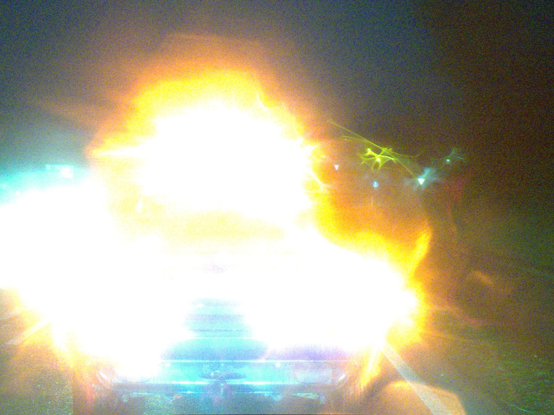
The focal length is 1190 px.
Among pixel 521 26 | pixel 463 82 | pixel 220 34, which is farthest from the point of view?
pixel 463 82

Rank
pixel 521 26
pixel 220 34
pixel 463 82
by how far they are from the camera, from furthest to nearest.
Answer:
pixel 463 82
pixel 521 26
pixel 220 34

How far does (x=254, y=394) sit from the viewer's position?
6.39 meters

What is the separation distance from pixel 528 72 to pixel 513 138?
360 centimetres

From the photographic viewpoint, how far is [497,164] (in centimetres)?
3971

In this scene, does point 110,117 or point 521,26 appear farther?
point 521,26

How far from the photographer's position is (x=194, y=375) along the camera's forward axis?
6.35 meters

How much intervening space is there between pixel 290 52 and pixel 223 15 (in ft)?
1.39

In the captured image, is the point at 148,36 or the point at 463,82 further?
the point at 463,82

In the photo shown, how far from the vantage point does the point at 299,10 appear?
6.43m

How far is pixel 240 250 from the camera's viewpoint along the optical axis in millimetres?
6403

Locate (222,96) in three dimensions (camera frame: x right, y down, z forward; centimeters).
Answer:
(-29, -59, 638)

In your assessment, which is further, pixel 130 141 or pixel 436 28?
pixel 436 28

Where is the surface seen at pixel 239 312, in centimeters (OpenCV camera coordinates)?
(-21, 56, 640)

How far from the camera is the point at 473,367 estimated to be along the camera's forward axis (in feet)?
31.3

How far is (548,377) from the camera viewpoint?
885 centimetres

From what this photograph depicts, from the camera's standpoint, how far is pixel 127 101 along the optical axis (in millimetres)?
6506

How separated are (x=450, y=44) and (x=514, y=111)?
4881 millimetres

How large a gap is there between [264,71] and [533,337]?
542cm

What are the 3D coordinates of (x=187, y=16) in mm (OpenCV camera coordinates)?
(-493, -1052, 6562)

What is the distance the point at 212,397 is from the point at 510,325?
6.78 m

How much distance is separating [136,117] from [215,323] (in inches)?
46.4

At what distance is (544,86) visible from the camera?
36223mm
